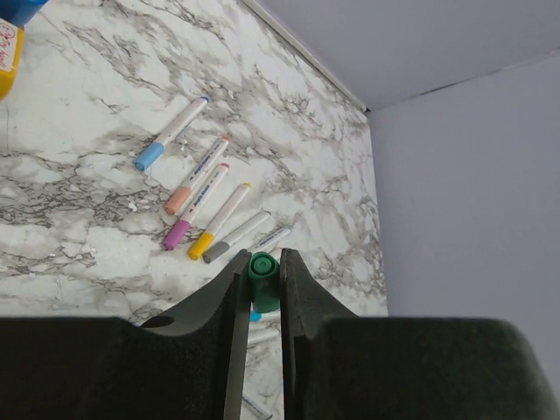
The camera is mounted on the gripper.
The spot at pixel (210, 277) is less than 60 cm from camera, true?
yep

The spot at pixel (166, 114) is less than 76 cm from camera, true?
yep

The spot at pixel (262, 264) is less than 20 cm from camera, true?
yep

The spot at pixel (224, 150) is less than 60 cm from camera, true?
yep

